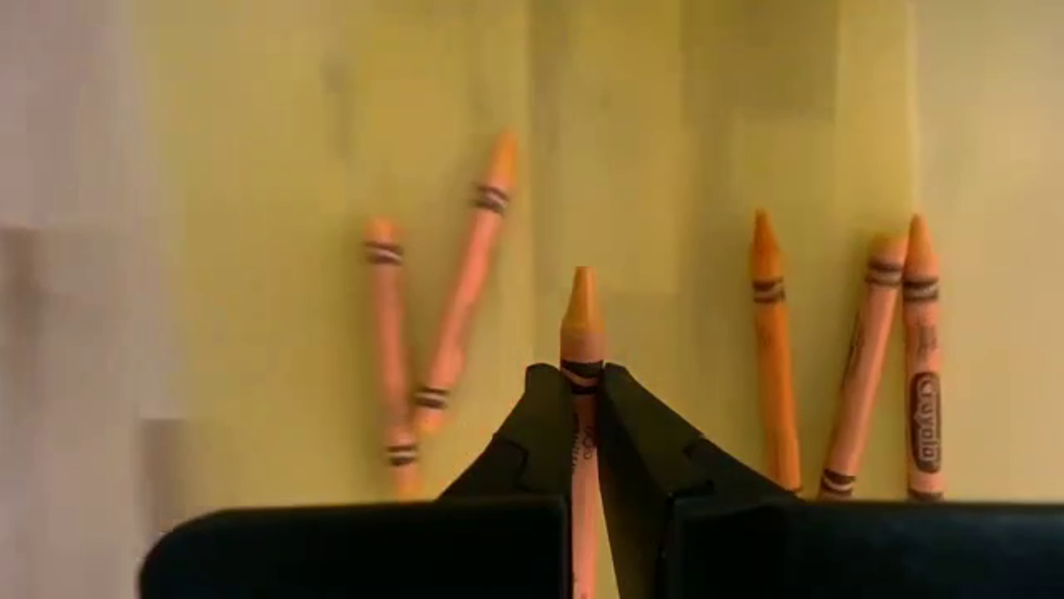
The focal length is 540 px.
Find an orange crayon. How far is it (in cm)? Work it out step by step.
Pixel: (496, 188)
Opposite edges: (423, 431), (513, 137)
Apparent span = sqrt((513 - 423)^2 + (431 - 137)^2) = 307 px
Real span: about 9.5 cm
Distance = focal length * real span / apparent span = 540 * 9.5 / 307 = 16.7 cm
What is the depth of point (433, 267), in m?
0.165
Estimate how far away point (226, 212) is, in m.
0.171
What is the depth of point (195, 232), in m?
0.173
